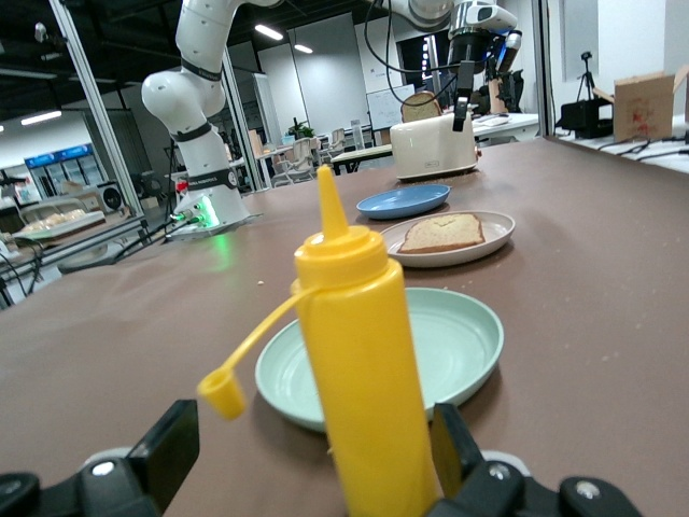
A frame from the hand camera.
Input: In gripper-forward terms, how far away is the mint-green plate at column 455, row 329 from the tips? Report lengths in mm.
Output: 197 millimetres
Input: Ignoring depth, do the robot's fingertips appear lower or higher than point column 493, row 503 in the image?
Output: higher
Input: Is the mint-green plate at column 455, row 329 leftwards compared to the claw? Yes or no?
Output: no
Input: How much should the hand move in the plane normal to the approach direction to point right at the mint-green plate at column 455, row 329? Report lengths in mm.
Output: right 107 millimetres and down 23 millimetres
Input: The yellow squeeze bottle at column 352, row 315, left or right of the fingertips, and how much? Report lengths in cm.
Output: right 1.3 centimetres
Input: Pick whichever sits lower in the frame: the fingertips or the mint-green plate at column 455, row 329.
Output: the fingertips
